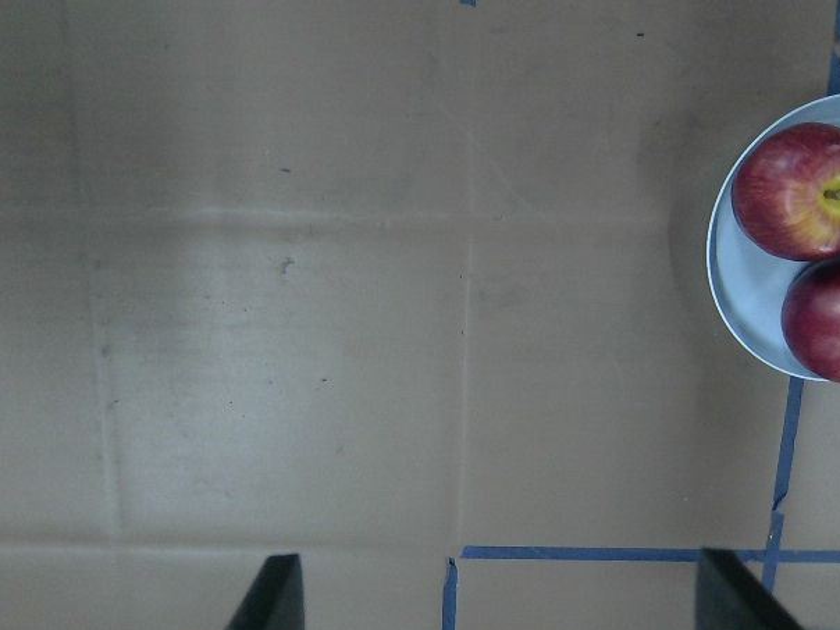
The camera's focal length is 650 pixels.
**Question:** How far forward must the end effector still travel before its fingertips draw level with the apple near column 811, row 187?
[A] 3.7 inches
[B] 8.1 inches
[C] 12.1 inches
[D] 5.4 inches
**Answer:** [B]

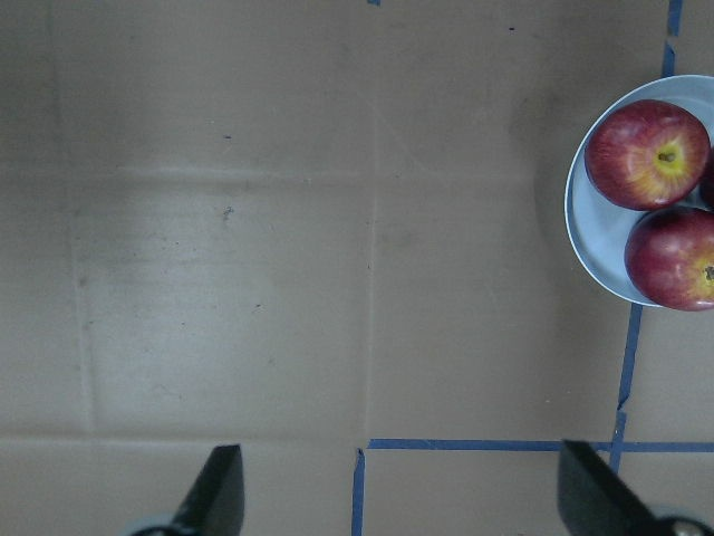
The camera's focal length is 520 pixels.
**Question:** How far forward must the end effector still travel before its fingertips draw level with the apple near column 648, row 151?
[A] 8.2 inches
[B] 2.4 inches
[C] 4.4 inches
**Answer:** [A]

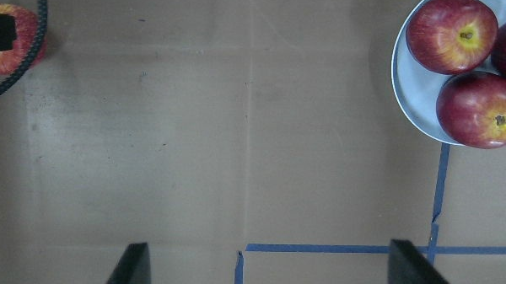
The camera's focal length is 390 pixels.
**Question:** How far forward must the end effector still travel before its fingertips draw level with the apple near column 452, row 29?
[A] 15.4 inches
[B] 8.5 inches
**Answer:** [B]

